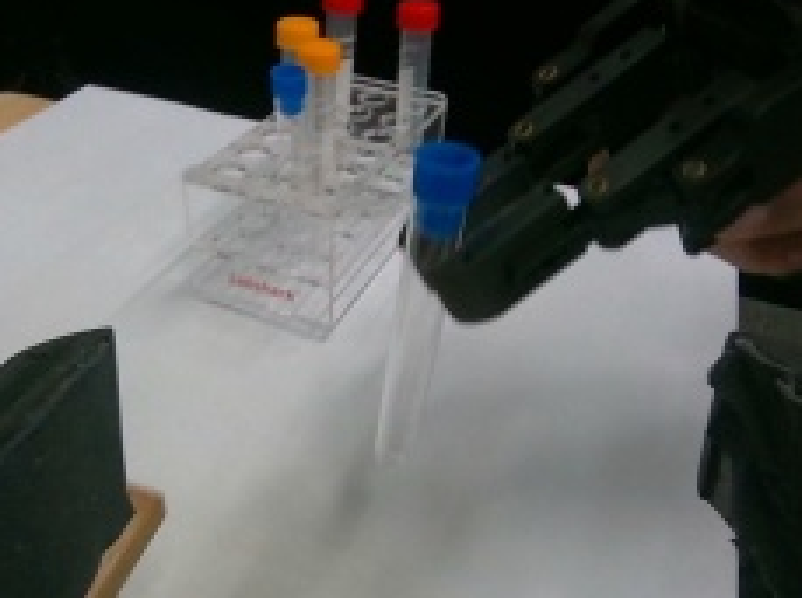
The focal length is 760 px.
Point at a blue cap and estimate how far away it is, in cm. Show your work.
Position in the image: (450, 162)
Edges: (448, 141), (448, 236)
Size in pixels = 236 - 141 = 95 px
True size ≈ 2.3 cm
Depth = focal length * true size / size in pixels = 760 * 2.3 / 95 = 18.4 cm
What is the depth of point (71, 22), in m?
1.355
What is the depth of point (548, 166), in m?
0.223
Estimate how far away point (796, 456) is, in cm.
7.8
